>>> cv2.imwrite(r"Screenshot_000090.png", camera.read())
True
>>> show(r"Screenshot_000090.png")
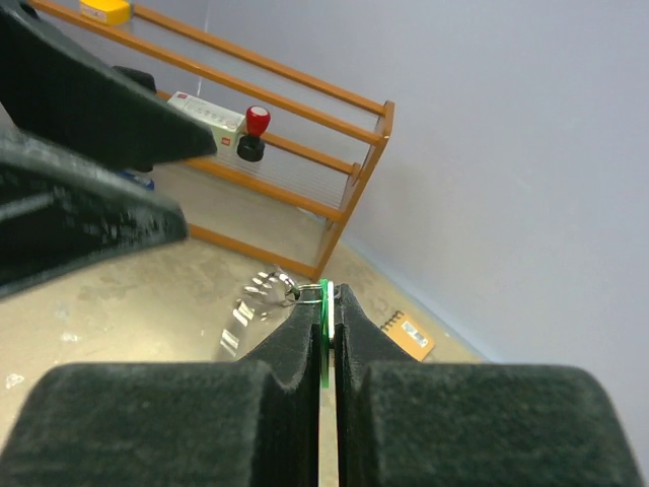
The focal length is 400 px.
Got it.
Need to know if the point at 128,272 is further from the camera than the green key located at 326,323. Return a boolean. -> true
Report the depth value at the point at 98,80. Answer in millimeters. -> 152
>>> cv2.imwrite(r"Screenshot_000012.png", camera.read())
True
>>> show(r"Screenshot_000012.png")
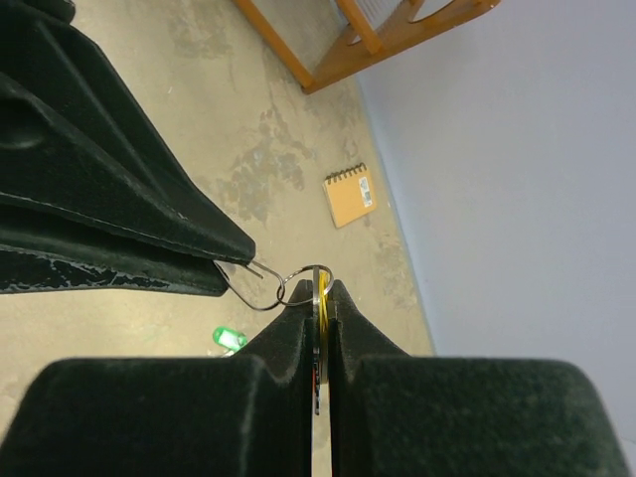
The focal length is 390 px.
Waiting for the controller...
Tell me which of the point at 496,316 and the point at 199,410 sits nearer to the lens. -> point at 199,410
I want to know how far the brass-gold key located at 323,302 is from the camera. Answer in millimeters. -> 115
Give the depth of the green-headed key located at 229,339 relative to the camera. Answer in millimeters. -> 516
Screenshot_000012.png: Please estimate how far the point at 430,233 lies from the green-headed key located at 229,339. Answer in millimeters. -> 424
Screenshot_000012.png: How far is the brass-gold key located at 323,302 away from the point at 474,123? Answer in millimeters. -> 576
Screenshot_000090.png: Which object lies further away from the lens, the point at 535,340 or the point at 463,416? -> point at 535,340
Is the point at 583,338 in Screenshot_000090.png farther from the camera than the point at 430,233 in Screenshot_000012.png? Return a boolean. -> false
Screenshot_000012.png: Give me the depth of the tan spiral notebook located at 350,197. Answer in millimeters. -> 653
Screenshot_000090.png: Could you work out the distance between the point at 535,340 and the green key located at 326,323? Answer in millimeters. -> 663
